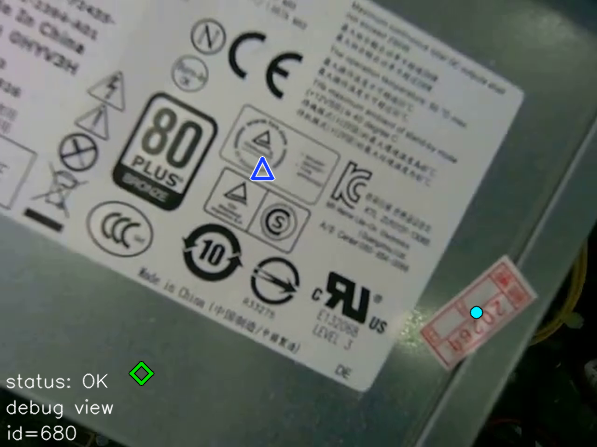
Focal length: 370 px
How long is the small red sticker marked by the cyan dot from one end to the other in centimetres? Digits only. 1.5
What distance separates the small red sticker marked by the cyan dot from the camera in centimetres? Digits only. 4.6
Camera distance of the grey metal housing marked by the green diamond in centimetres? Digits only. 4.4
